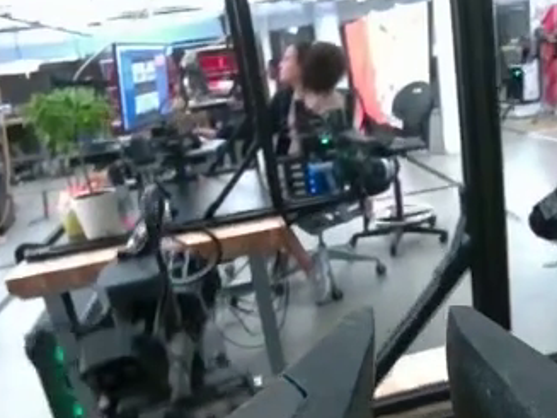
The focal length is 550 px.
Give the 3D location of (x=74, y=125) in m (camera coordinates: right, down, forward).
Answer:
(-0.615, -0.253, 1.821)

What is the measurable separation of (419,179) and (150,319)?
4.334 metres

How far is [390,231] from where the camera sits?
3793 mm

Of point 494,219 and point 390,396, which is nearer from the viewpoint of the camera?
point 494,219

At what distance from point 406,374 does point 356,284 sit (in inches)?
100.64

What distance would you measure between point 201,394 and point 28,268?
1.401 meters

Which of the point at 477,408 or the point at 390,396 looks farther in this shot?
the point at 390,396

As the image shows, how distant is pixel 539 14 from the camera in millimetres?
4548

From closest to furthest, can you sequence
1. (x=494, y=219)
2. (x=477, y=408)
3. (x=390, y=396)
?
(x=477, y=408) → (x=494, y=219) → (x=390, y=396)

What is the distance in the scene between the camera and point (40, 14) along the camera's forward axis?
533.6 centimetres

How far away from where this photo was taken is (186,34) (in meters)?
5.388

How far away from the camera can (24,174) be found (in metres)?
5.828

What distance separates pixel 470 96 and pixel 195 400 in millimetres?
367

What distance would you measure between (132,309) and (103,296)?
0.095 feet

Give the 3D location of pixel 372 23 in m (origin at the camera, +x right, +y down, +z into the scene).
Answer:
(0.757, -1.479, 4.404)

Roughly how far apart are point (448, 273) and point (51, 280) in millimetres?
1326

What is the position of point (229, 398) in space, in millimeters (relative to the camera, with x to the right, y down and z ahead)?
(-39, 154, 453)

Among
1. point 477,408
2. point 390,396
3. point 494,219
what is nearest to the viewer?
point 477,408

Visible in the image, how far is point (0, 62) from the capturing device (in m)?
5.680

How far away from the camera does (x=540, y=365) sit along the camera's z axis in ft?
0.236

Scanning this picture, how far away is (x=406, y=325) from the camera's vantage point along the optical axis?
0.658 meters

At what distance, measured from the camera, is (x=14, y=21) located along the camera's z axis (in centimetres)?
546.8
